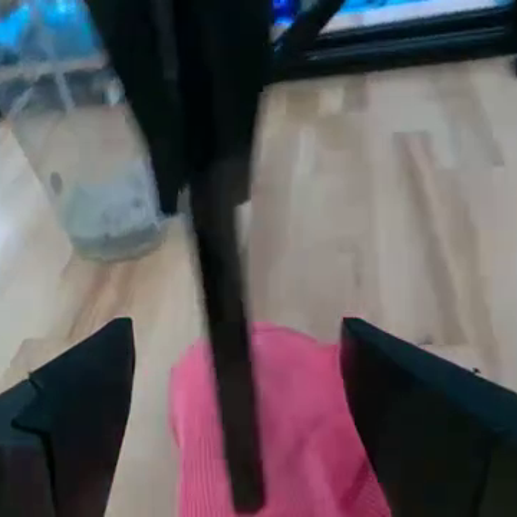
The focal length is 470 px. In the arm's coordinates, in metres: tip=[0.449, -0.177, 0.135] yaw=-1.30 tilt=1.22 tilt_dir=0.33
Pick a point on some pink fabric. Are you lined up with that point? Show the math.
Pink fabric: pixel (319, 478)
Going straight down, the gripper lands at: (240, 344)
Offset right in the picture: about 0.018 m
Offset up in the picture: about 0.004 m
Picture right, in the arm's axes = (cos(yaw), sin(yaw)) = (cos(-1.30), sin(-1.30)) = (0.267, -0.964)
Picture up, in the arm's axes = (-sin(yaw), cos(yaw)) = (0.964, 0.267)
Move = offset right * picture right + offset up * picture up = 0.018 * (0.267, -0.964) + 0.004 * (0.964, 0.267) = (0.009, -0.016) m
New position = tip + move = (0.449, -0.177) + (0.009, -0.016) = (0.458, -0.193) m
Length of the move = sqrt(0.009^2 + (-0.016)^2) = 0.018 m
Lined up (within 0.02 m)? 0.018 < 0.02, so yes
